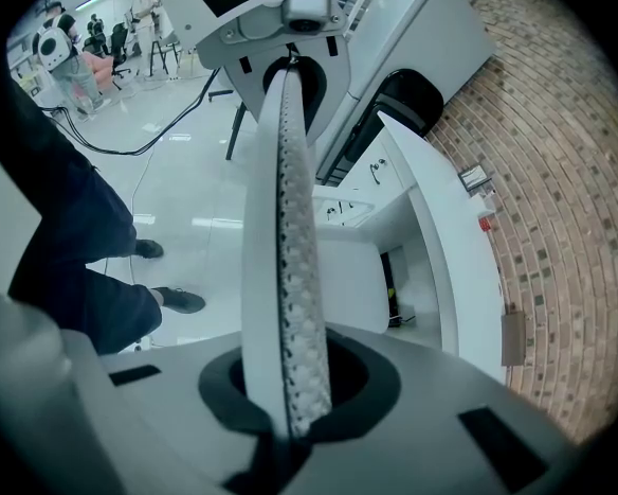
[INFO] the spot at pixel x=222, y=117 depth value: 44 inches.
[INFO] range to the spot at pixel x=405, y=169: 18 inches.
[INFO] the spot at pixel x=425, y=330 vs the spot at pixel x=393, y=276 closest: The spot at pixel x=425, y=330.
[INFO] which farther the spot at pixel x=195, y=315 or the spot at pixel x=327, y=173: The spot at pixel x=327, y=173.
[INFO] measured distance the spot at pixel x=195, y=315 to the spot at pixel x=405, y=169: 42 inches.
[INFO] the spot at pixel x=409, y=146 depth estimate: 18 inches.
